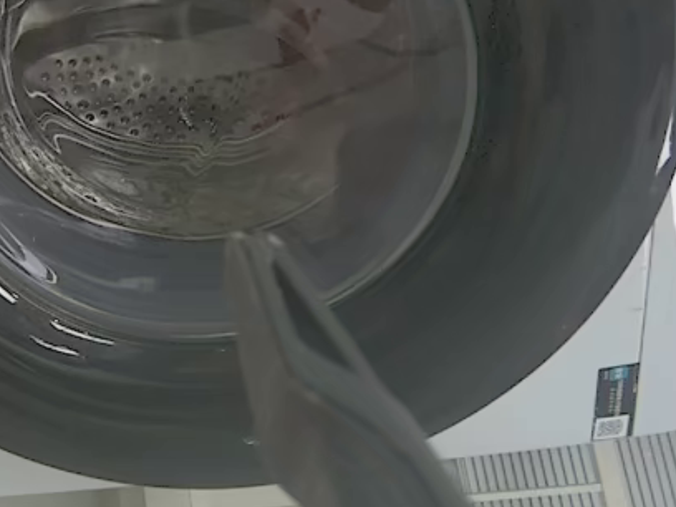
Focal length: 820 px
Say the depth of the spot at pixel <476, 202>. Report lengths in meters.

Approximately 0.484 m.

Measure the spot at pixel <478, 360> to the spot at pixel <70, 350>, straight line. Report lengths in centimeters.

Approximately 24.4 cm.

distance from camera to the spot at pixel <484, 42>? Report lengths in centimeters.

Approximately 44.1 cm.

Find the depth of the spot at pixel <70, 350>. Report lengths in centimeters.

Approximately 50.5 cm.

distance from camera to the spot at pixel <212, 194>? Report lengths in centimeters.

Approximately 53.4 cm.

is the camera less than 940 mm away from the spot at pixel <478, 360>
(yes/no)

Yes.

